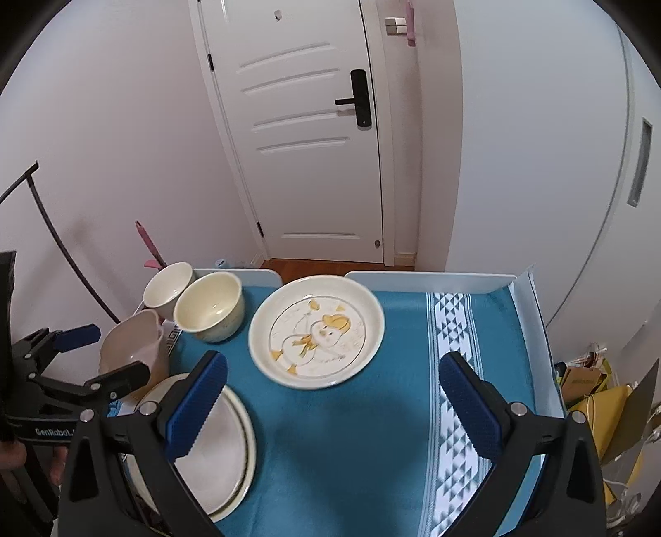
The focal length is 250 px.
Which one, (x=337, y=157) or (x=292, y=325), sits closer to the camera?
(x=292, y=325)

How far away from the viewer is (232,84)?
885 millimetres

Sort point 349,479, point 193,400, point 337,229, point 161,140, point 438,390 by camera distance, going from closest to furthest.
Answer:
1. point 193,400
2. point 349,479
3. point 438,390
4. point 161,140
5. point 337,229

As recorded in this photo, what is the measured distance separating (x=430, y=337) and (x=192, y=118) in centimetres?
125.3

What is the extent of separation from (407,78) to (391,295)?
966mm

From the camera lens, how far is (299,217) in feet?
4.601

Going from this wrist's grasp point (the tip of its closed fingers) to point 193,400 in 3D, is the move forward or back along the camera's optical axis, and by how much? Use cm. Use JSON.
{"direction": "back", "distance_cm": 5.4}

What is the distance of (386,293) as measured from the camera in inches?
14.33

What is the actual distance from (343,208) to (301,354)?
1100 millimetres

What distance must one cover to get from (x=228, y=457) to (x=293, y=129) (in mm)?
1227

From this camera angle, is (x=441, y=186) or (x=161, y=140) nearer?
(x=441, y=186)

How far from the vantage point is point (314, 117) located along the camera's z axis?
38.33 inches

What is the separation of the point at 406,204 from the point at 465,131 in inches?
36.69

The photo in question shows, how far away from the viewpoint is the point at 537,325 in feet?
0.748

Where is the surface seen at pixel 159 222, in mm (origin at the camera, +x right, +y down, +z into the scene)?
(-684, -235, 834)

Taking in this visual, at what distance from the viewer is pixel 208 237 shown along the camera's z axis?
1.134 meters

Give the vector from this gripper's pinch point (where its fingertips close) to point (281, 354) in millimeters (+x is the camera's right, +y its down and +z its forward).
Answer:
(-64, 60, 186)

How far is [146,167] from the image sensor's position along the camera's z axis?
0.717 m

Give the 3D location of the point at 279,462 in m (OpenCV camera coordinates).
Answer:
(-0.054, 0.196, 0.218)

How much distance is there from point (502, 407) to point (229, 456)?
0.888 feet

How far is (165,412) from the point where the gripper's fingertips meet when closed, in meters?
0.087

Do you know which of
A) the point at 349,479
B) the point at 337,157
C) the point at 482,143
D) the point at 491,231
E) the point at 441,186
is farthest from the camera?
the point at 337,157

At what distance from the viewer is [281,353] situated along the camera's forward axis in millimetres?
316

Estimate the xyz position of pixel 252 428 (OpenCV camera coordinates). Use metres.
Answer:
(-0.082, 0.157, 0.228)

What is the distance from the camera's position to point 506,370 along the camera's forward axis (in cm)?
24.2

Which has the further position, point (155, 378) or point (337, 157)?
point (337, 157)

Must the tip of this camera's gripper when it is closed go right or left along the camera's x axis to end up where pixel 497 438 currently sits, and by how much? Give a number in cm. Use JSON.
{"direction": "right", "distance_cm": 5.2}
